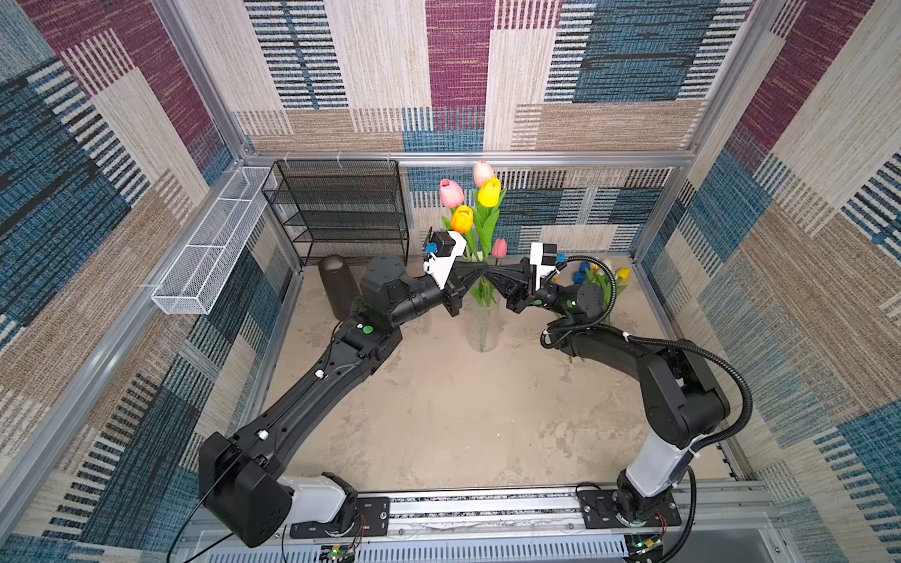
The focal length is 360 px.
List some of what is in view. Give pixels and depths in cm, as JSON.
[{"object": "white wire mesh basket", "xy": [190, 282], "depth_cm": 71.4}, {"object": "aluminium frame crossbar", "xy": [681, 158], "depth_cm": 99.2}, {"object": "black wire shelf rack", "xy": [352, 210], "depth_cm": 113.0}]
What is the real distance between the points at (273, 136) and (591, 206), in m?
0.946
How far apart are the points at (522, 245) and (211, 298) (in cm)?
93.4
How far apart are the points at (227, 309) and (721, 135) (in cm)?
131.2
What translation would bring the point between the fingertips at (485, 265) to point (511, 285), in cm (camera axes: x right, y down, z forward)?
5.5, 3.4, 5.4
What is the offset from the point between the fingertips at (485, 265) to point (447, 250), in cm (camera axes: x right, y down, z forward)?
-6.7, -1.6, -10.4
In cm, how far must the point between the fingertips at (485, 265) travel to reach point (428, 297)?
13.1
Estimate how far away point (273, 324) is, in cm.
111.8
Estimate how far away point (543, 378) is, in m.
0.951
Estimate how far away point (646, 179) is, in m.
1.070
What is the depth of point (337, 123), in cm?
90.3
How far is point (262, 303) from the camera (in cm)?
105.2
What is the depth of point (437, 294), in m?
0.595
